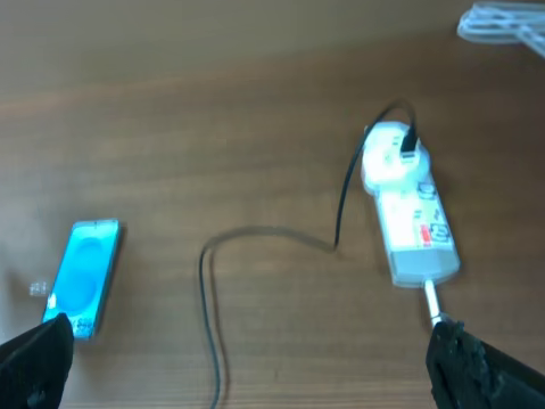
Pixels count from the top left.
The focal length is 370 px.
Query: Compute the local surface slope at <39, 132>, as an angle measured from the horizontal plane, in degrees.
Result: 0
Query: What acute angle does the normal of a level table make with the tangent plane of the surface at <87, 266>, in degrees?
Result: 87
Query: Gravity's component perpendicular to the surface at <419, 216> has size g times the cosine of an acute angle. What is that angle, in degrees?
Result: 3
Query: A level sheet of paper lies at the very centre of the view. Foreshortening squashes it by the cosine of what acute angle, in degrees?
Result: 34
